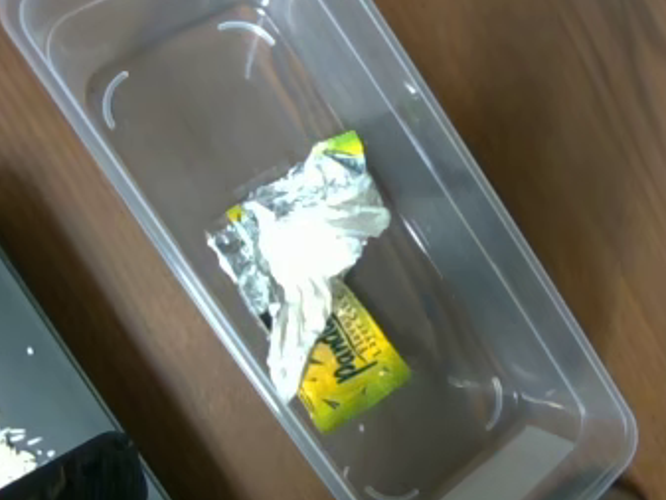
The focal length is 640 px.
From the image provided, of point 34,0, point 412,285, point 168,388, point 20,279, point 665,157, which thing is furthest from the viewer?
point 665,157

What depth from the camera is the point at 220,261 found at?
0.34 m

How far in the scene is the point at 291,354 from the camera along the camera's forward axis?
12.23 inches

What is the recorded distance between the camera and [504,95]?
403mm

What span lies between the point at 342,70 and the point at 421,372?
0.18 m

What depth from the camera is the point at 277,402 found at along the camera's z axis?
0.29 m

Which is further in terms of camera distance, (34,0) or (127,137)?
(127,137)

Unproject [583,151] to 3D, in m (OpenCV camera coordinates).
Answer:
(0.170, -0.067, 0.413)

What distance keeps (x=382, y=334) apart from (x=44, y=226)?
0.583ft

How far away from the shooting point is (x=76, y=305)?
34.1 centimetres

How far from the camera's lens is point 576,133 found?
1.353 feet

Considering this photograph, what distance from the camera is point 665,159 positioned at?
42.6 cm

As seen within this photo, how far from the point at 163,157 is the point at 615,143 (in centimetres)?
29.1

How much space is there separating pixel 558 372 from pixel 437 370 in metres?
0.08

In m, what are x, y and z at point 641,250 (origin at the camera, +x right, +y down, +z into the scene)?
(0.212, 0.000, 0.415)

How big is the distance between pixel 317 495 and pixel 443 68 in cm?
26.2

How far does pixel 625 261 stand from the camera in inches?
16.21

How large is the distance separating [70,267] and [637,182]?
0.35 m

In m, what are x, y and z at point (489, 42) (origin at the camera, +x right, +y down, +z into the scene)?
(0.102, -0.135, 0.404)

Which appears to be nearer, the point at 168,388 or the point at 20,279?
the point at 20,279

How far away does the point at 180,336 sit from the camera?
349 mm

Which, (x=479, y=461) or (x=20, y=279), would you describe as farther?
(x=479, y=461)

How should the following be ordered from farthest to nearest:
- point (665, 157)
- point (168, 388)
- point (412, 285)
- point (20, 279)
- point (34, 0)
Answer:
1. point (665, 157)
2. point (412, 285)
3. point (168, 388)
4. point (20, 279)
5. point (34, 0)
